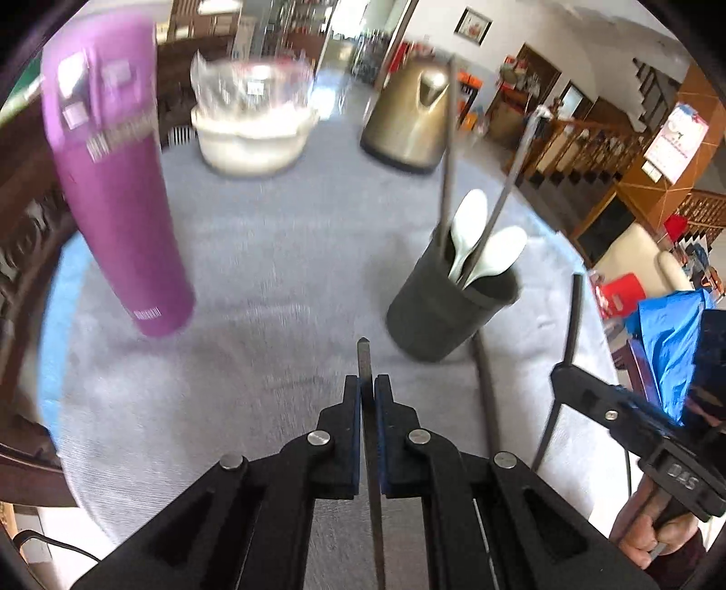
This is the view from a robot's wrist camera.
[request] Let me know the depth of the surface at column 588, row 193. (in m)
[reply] ~2.18 m
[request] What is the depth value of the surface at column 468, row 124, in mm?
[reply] ~3417 mm
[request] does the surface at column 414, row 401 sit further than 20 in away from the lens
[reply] no
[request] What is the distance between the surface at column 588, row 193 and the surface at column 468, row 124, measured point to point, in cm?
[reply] ~221 cm
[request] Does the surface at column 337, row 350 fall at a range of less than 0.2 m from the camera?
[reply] no
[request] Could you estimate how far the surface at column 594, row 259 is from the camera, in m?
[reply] ~1.68 m
